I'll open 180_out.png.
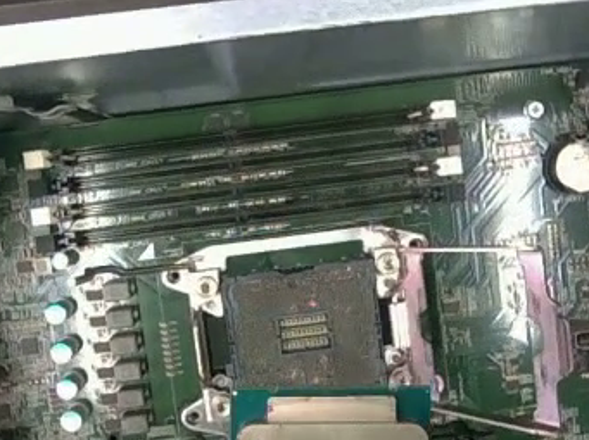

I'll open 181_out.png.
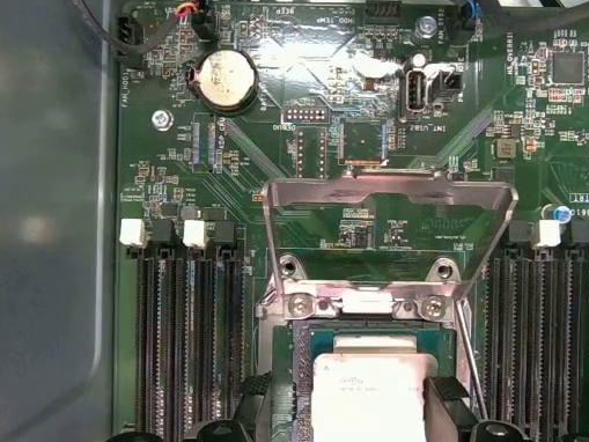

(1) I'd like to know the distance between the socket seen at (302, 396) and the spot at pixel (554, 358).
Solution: 91 mm
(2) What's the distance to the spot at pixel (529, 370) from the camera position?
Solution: 158 mm
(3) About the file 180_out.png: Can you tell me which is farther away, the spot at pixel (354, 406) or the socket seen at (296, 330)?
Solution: the socket seen at (296, 330)
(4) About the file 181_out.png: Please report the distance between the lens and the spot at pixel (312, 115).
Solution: 166 mm
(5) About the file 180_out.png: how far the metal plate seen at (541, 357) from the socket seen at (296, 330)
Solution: 98 mm
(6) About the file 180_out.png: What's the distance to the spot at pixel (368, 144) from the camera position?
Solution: 263 mm
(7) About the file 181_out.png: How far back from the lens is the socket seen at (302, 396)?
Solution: 163 mm
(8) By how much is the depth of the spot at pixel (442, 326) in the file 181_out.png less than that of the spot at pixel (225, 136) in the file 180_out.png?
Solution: 101 mm
